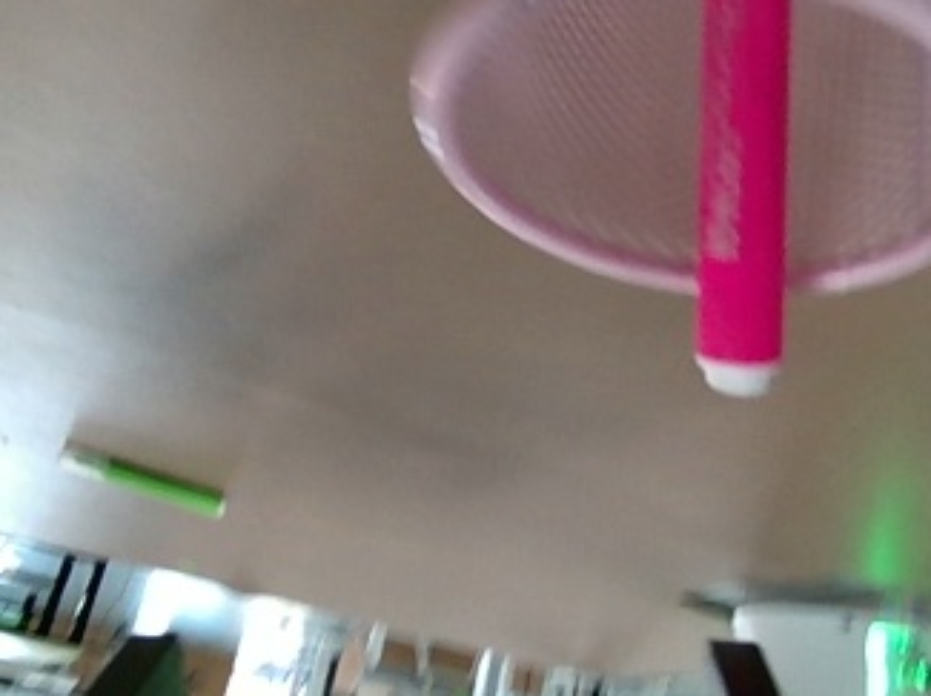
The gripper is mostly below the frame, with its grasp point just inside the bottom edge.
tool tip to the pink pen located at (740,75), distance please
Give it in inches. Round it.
4

